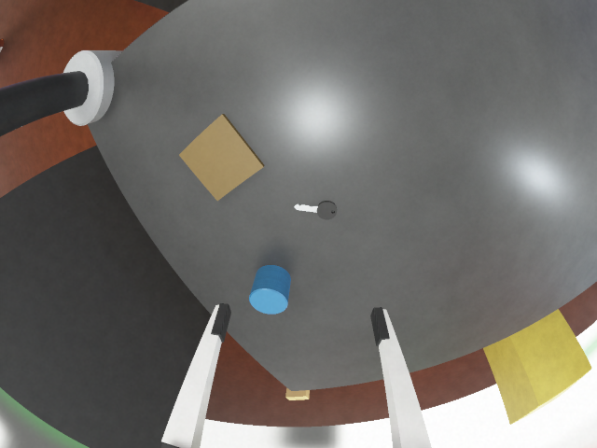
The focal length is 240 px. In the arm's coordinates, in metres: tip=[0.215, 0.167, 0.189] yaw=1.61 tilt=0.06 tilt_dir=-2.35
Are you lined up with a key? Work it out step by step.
Key: at (320, 209)
Where the gripper would land: (308, 211)
Gap right in the picture ≈ 0.011 m
Gap up in the picture ≈ 0.004 m
Picture right, in the arm's axes = (cos(yaw), sin(yaw)) = (cos(1.61), sin(1.61)) = (-0.039, 0.999)
Picture up, in the arm's axes = (-sin(yaw), cos(yaw)) = (-0.999, -0.039)
Move = gap right · picture right + gap up · picture up = 0.011 · (-0.039, 0.999) + 0.004 · (-0.999, -0.039) = (-0.004, 0.011) m
Target = tip + move = (0.215, 0.167) + (-0.004, 0.011) = (0.211, 0.178) m
Distance to move = √((-0.004)² + 0.011²) = 0.012 m
Lined up (within 0.02 m)? 0.012 < 0.02, so yes
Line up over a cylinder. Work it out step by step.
Cylinder: at (270, 289)
Where the gripper would land: (308, 211)
Gap right in the picture ≈ -0.036 m
Gap up in the picture ≈ -0.075 m
Picture right, in the arm's axes = (cos(yaw), sin(yaw)) = (cos(1.61), sin(1.61)) = (-0.039, 0.999)
Picture up, in the arm's axes = (-sin(yaw), cos(yaw)) = (-0.999, -0.039)
Move = gap right · picture right + gap up · picture up = -0.036 · (-0.039, 0.999) + (-0.075) · (-0.999, -0.039) = (0.076, -0.033) m
Target = tip + move = (0.215, 0.167) + (0.076, -0.033) = (0.291, 0.134) m
Distance to move = √(0.076² + (-0.033)²) = 0.083 m
Lined up before the move (within 0.02 m)? 0.083 ≥ 0.02, so no
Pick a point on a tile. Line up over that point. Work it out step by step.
Tile: at (221, 158)
Where the gripper would land: (308, 211)
Gap right in the picture ≈ -0.084 m
Gap up in the picture ≈ 0.055 m
Picture right, in the arm's axes = (cos(yaw), sin(yaw)) = (cos(1.61), sin(1.61)) = (-0.039, 0.999)
Picture up, in the arm's axes = (-sin(yaw), cos(yaw)) = (-0.999, -0.039)
Move = gap right · picture right + gap up · picture up = -0.084 · (-0.039, 0.999) + 0.055 · (-0.999, -0.039) = (-0.052, -0.086) m
Target = tip + move = (0.215, 0.167) + (-0.052, -0.086) = (0.163, 0.081) m
Distance to move = √((-0.052)² + (-0.086)²) = 0.100 m
Lined up before the move (within 0.02 m)? 0.100 ≥ 0.02, so no
